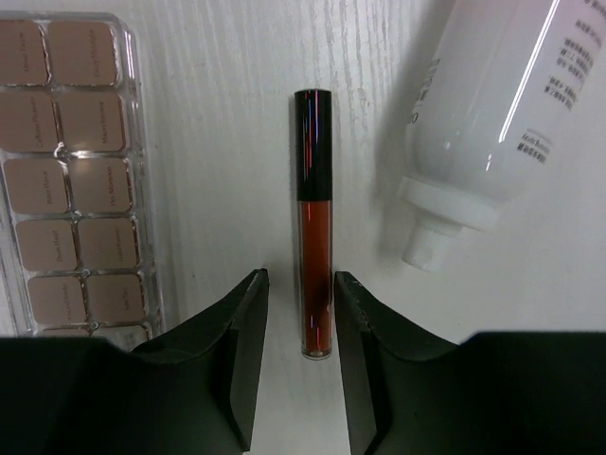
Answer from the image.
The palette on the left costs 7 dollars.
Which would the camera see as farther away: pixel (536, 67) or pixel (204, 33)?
Pixel (204, 33)
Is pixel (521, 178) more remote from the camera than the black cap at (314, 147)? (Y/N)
N
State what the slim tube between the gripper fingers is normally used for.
It looks like a lip gloss or liquid lipstick tube, which is used to add colour to the lips.
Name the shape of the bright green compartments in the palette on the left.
They're brown, not green, and roughly square.
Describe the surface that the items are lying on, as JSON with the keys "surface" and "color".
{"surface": "flat tabletop", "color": "light grey"}
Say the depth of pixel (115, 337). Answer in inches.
Approx. 5.5 inches
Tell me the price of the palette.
The palette costs 7 dollars.
